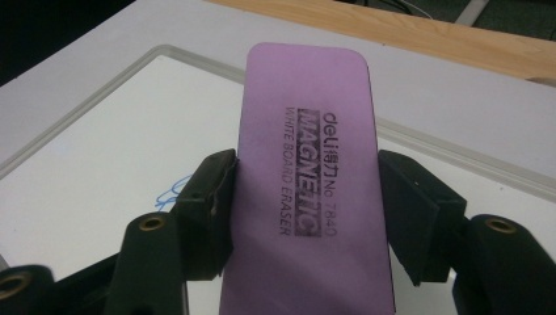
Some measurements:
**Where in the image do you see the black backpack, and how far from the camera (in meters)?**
not in the image

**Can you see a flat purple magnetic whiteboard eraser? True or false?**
true

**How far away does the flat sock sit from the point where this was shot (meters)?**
no flat sock in this image

